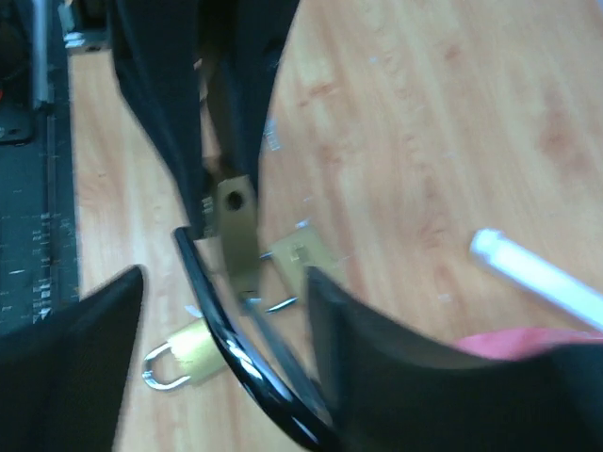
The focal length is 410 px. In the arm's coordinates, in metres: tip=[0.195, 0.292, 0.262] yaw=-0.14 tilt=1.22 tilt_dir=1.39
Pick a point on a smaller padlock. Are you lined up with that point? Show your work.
Smaller padlock: pixel (188, 344)
Where the gripper would land if lowered straight down: (225, 279)
Error right in the image ≈ -0.019 m
Error up in the image ≈ -0.010 m
Image right, in the arm's axes = (cos(yaw), sin(yaw)) = (cos(-0.14), sin(-0.14)) = (0.990, -0.140)
Image up, in the arm's axes = (-sin(yaw), cos(yaw)) = (0.140, 0.990)
Move = error right × image right + error up × image up = -0.019 × (0.990, -0.140) + (-0.010) × (0.140, 0.990) = (-0.020, -0.007) m
Goal = tip + move = (0.195, 0.292) + (-0.020, -0.007) = (0.175, 0.285) m
Distance to move = √((-0.020)² + (-0.007)²) = 0.021 m
Lined up (within 0.02 m)? 0.021 ≥ 0.02, so no
